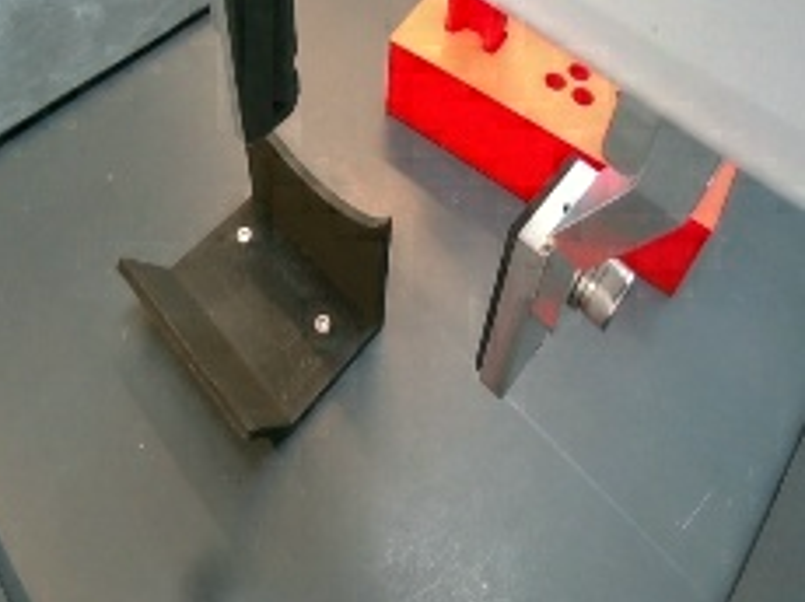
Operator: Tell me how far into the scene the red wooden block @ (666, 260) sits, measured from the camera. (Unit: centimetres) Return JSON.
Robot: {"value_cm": 34.7}
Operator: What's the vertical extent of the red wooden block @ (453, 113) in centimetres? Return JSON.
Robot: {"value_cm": 4.2}
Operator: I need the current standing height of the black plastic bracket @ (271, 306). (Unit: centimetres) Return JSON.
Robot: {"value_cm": 5.9}
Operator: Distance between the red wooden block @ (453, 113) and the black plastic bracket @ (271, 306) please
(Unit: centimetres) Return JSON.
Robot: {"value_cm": 17.0}
